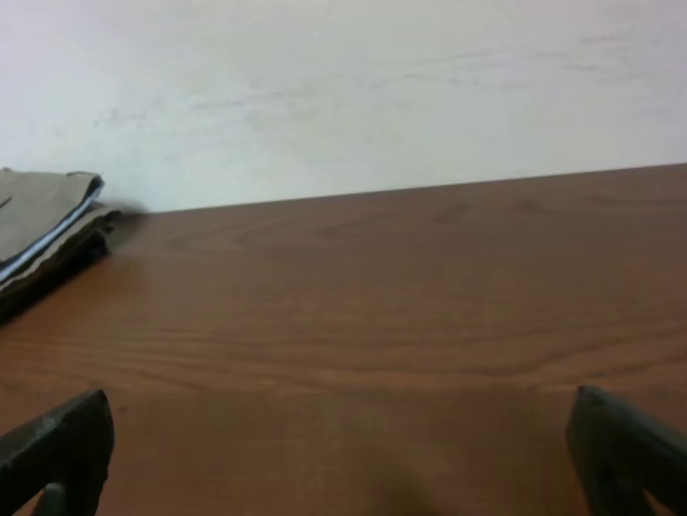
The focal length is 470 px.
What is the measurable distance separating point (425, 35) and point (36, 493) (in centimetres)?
53.6

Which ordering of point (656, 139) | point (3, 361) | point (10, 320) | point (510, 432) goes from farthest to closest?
point (656, 139), point (10, 320), point (3, 361), point (510, 432)

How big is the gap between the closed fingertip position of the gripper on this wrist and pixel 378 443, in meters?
0.207

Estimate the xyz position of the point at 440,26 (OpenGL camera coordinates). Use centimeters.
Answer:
(10.5, 25.1, -50.2)

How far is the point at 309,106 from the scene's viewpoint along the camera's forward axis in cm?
56.9

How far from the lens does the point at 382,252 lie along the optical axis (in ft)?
1.568

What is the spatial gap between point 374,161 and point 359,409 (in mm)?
363

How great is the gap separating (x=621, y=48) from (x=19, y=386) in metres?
0.665

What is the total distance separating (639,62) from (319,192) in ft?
1.285

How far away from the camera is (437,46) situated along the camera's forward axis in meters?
0.512

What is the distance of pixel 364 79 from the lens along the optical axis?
0.542m

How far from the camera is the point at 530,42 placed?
498 millimetres

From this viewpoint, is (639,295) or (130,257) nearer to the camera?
(639,295)

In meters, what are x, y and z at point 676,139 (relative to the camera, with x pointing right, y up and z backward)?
(0.380, 0.135, -0.531)

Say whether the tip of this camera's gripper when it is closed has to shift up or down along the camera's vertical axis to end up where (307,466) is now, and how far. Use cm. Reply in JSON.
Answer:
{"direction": "down", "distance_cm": 9.1}

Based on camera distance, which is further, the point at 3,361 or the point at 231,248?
the point at 231,248

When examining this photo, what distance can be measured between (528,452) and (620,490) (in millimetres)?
206

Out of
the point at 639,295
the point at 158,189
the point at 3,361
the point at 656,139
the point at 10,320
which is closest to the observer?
the point at 639,295

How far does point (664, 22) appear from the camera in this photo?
0.472 meters

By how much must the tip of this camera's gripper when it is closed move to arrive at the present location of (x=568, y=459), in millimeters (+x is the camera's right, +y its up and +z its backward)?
(126, -77, -162)

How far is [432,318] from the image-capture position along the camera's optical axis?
378 millimetres

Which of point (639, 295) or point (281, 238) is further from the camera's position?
point (281, 238)

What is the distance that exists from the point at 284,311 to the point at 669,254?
337mm

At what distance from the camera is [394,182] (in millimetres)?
606

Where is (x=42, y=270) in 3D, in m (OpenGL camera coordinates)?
(-0.331, -0.013, -0.502)

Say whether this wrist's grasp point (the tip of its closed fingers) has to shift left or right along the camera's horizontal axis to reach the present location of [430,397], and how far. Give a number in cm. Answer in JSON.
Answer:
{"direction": "right", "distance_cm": 5.9}

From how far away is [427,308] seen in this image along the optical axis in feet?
1.280
